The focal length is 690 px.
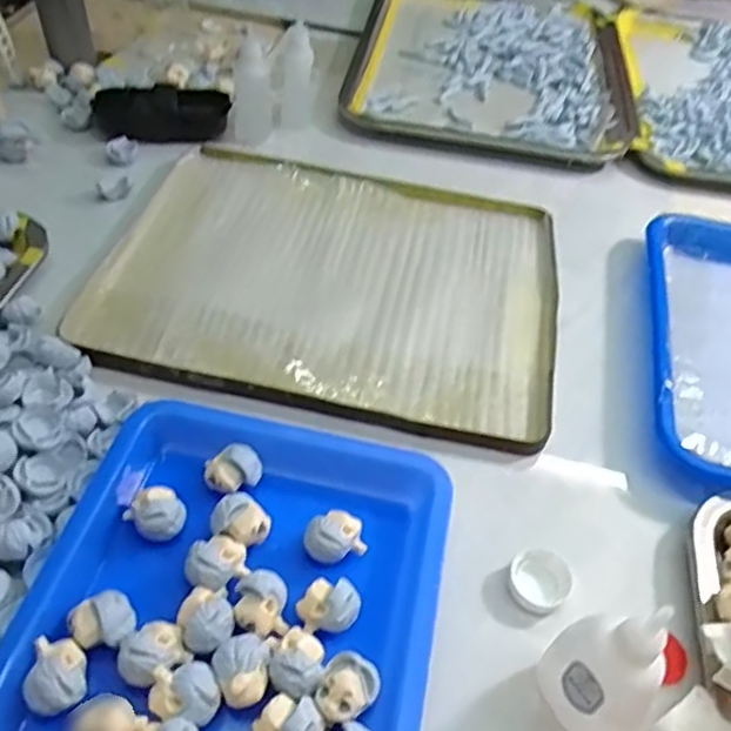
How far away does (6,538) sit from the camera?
312 mm

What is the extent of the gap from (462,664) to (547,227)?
0.342 m

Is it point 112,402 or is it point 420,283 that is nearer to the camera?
point 112,402

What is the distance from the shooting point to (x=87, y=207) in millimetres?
528

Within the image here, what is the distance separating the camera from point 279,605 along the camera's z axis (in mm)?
310

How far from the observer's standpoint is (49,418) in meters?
0.358

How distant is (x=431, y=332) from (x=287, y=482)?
0.152 m

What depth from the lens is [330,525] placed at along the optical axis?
0.331m

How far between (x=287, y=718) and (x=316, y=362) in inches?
8.23

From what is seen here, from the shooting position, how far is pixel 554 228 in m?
0.537

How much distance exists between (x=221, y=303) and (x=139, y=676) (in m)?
0.235

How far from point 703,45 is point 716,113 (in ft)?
0.598

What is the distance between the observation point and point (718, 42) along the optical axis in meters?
0.789

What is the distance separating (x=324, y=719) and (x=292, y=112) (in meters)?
0.507

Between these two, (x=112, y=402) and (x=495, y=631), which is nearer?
(x=495, y=631)

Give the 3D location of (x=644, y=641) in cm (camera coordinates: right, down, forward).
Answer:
(10.2, 10.1, 25.2)

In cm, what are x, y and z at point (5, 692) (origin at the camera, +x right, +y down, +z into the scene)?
(-14.3, 13.0, 27.3)

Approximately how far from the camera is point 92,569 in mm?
318

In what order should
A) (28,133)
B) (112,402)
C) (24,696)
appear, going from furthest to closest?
(28,133), (112,402), (24,696)

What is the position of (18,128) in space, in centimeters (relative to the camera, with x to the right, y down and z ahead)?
(-26.8, -18.3, 53.3)

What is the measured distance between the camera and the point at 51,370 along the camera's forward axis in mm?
378

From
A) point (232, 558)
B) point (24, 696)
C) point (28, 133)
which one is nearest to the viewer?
point (24, 696)

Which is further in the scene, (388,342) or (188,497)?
(388,342)
